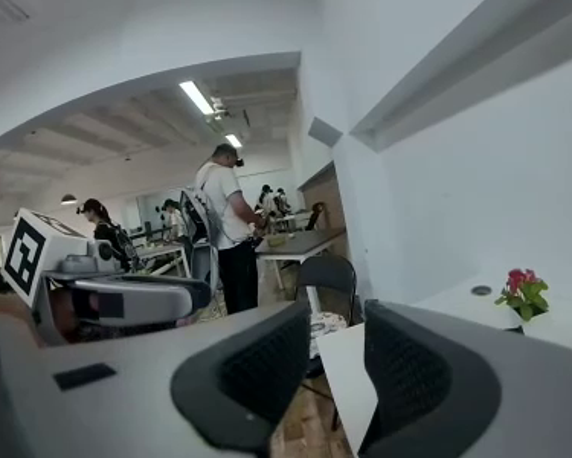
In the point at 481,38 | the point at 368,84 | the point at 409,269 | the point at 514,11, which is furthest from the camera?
the point at 409,269

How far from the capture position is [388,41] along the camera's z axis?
1.913 feet

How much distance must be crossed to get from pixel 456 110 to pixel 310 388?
1.48 metres

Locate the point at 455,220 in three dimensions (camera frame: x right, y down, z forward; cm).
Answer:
(63.2, -1.3, 72.7)

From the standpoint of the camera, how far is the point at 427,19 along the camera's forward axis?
370 millimetres

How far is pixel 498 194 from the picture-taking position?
0.49 metres

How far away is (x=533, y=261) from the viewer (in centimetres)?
41.7

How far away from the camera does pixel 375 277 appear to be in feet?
4.51

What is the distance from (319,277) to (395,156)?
0.81 metres

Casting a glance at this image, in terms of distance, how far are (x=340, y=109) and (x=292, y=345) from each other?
144.0 centimetres

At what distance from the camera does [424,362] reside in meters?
0.06

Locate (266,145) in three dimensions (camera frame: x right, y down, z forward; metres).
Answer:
(-0.490, -1.856, 5.050)

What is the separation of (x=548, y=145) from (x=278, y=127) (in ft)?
16.88

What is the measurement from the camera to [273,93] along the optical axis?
313.7 centimetres

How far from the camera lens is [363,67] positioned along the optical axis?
0.82 metres

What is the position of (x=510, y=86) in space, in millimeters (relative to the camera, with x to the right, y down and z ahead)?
(545, -341, 333)

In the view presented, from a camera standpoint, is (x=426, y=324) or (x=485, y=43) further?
(x=485, y=43)

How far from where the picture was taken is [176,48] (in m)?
1.31

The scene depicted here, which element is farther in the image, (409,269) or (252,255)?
(252,255)

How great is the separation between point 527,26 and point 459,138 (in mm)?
402

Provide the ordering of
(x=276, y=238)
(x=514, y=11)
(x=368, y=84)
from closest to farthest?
(x=514, y=11) < (x=368, y=84) < (x=276, y=238)

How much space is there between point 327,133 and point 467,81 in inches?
40.25

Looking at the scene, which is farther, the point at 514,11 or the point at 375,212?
the point at 375,212
